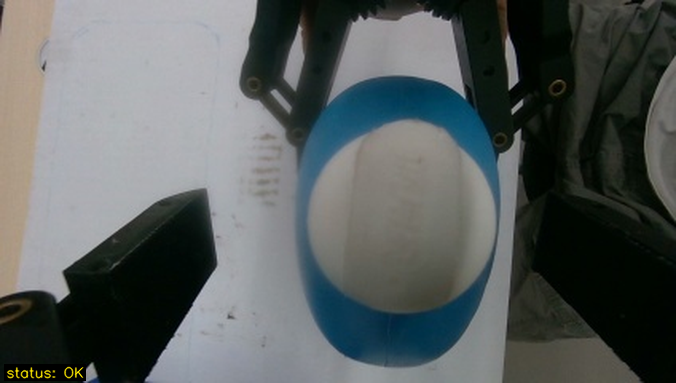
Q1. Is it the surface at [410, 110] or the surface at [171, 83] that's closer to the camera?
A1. The surface at [410, 110].

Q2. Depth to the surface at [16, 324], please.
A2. 6.2 cm.

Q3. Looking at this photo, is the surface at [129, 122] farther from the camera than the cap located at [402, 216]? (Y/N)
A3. Y.

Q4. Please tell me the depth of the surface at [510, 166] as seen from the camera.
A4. 32.0 cm.

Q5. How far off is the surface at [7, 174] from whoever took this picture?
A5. 38.0 cm.

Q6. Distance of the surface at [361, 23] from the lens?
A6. 34.3 cm.

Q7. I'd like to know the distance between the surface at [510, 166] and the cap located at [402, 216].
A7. 30.6 cm.

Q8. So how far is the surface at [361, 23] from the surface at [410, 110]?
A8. 29.9 cm.

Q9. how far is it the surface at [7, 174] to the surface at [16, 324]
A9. 44.4 cm.

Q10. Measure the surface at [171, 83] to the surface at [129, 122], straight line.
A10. 6.1 cm.

